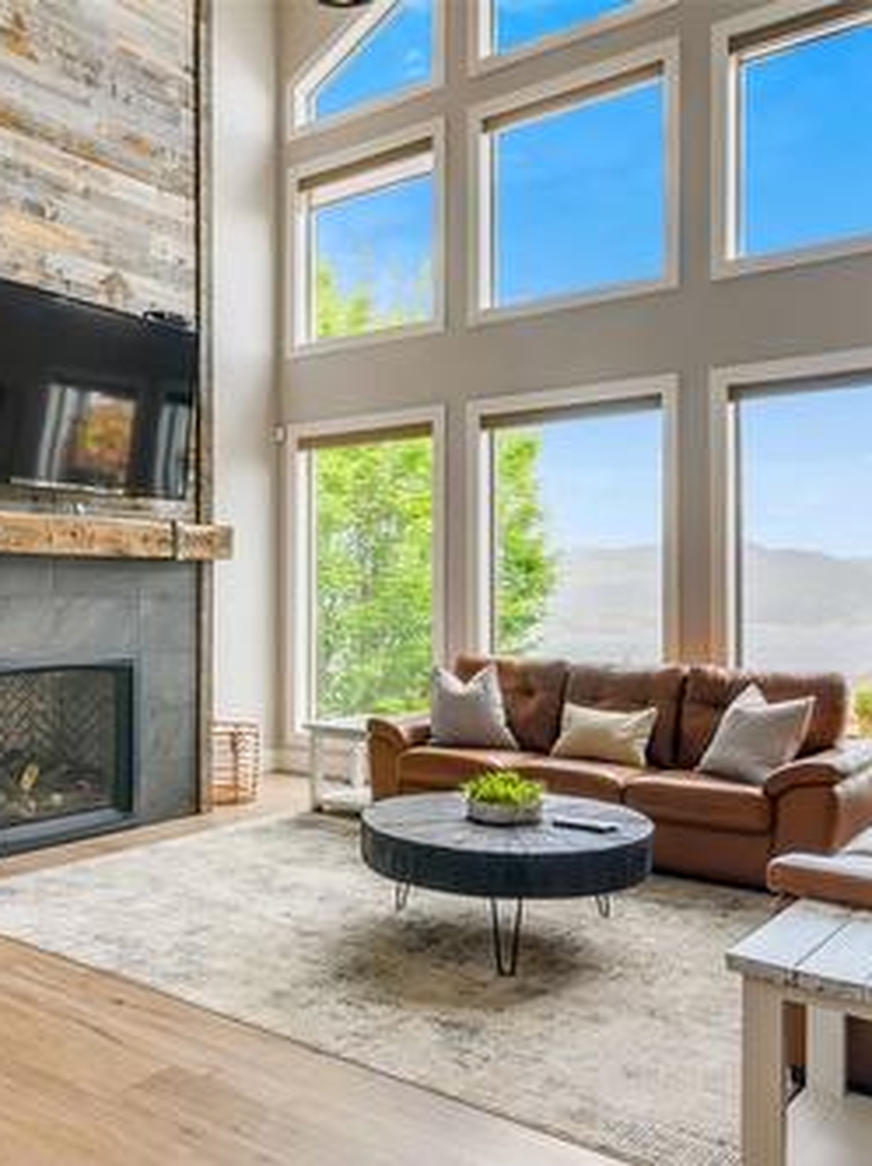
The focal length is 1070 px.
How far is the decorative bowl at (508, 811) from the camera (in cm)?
391.2
